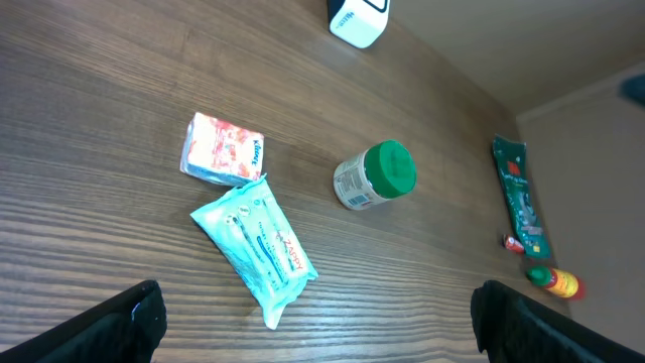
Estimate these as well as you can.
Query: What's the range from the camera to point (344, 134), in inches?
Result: around 18.3 inches
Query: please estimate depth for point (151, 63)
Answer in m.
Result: around 0.317 meters
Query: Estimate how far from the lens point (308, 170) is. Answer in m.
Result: around 0.401 meters
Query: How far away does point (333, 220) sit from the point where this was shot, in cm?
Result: around 40.1 centimeters
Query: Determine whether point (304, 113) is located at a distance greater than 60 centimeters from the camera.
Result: no
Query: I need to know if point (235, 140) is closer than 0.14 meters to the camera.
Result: no
